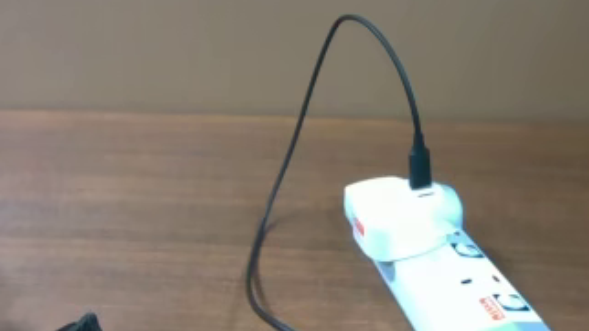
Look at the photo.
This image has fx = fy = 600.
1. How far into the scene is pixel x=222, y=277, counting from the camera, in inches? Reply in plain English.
Pixel x=222, y=277 has a depth from the camera of 16.3 inches.
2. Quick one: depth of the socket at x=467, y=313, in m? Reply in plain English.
The distance between the lens and the socket at x=467, y=313 is 0.325 meters.
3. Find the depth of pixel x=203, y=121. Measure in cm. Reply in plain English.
The camera is separated from pixel x=203, y=121 by 65.4 centimeters.
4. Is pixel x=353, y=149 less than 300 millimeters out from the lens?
nope
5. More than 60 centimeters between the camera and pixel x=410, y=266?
nope
